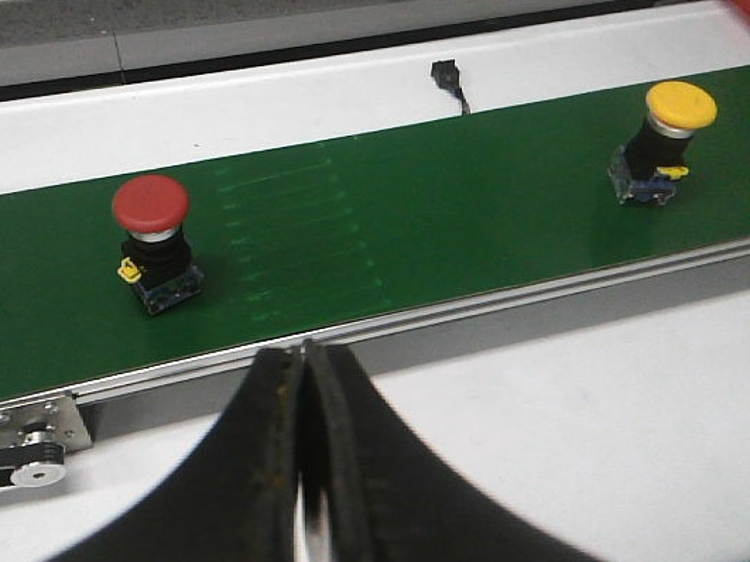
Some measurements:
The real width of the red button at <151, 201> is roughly 0.036m.
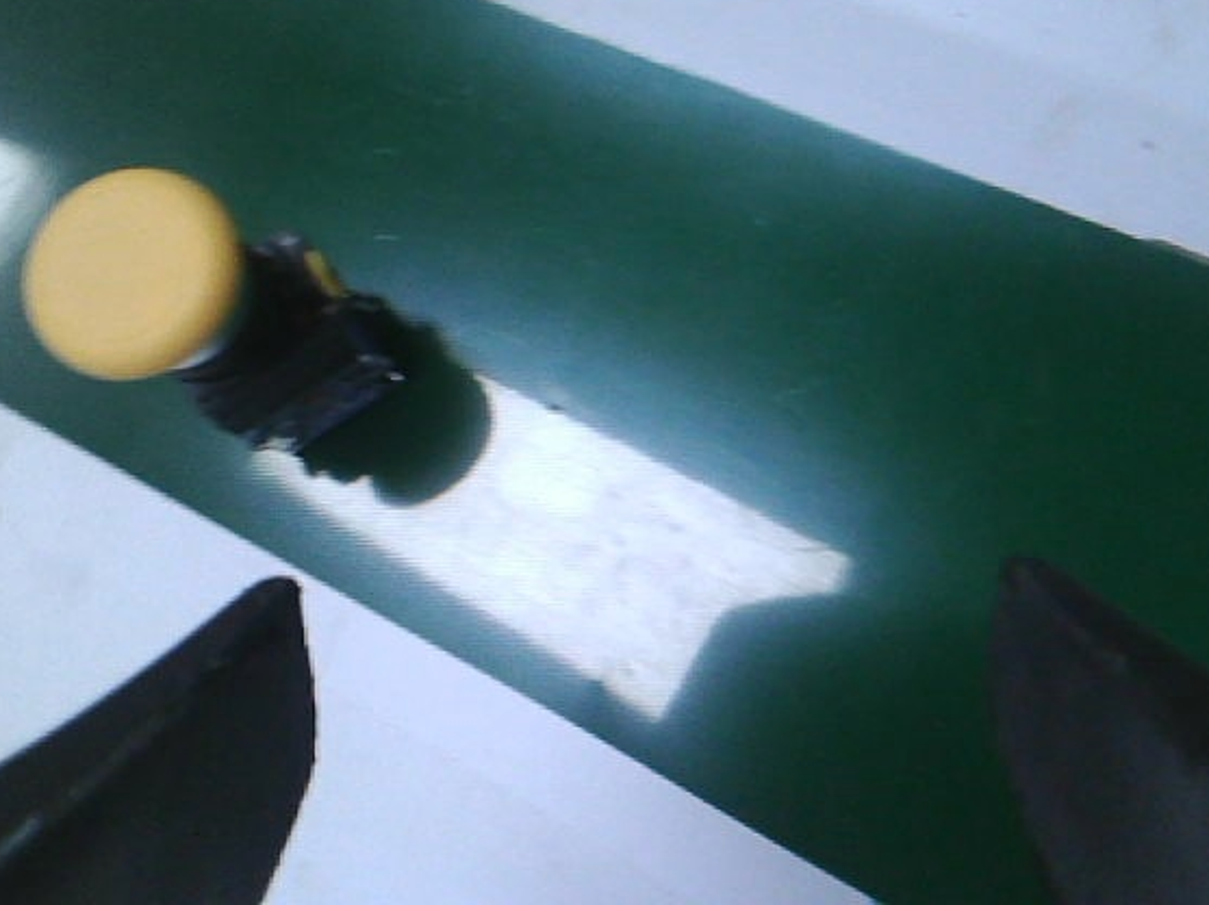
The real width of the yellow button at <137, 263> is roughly 0.039m.
